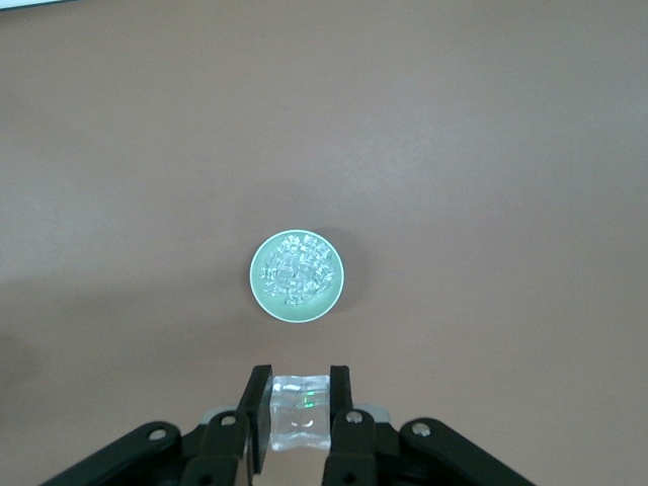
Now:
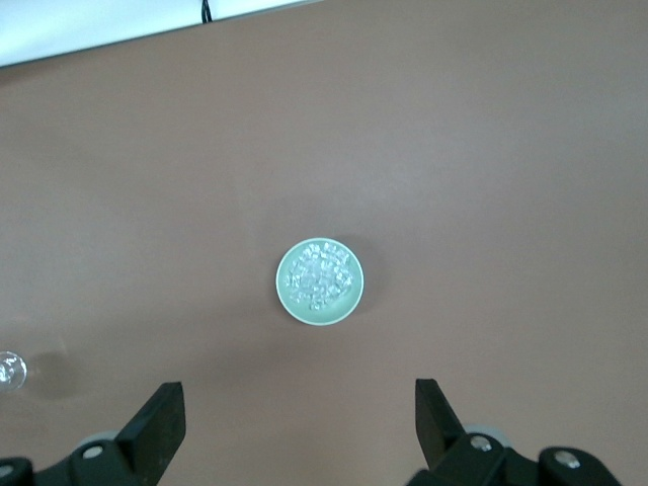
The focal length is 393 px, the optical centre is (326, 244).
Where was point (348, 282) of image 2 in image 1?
[328, 278]
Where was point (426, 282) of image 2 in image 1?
[411, 284]
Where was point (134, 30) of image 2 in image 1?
out of view
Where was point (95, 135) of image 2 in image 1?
[63, 100]
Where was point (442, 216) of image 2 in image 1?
[434, 213]
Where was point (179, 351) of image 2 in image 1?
[145, 340]
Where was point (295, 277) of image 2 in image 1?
[271, 270]
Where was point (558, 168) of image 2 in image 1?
[562, 170]
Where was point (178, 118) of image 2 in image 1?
[154, 89]
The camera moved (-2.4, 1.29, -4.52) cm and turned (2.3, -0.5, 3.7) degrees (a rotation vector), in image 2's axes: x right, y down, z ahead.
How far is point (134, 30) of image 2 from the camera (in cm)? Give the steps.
In image 1: out of view, so can't triangulate
Depth by eye: about 63.4 cm
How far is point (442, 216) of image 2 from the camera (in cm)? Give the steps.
In image 1: (434, 213)
Lens distortion: small
With the camera's turn undone = (434, 213) rotated by (-2.3, 0.5, -3.7) degrees = (436, 222)
Shift in x = 436 - 442 = -6 px, too small to triangulate
Depth by eye: about 64.4 cm
